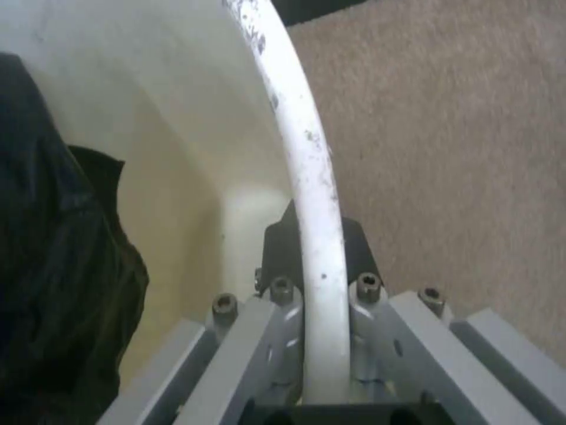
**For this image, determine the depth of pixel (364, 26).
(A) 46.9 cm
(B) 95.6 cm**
A

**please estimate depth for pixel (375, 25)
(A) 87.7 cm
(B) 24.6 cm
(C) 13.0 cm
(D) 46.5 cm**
D

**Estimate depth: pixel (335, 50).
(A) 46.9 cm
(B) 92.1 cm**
A

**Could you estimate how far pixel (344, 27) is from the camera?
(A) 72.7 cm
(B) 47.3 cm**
B

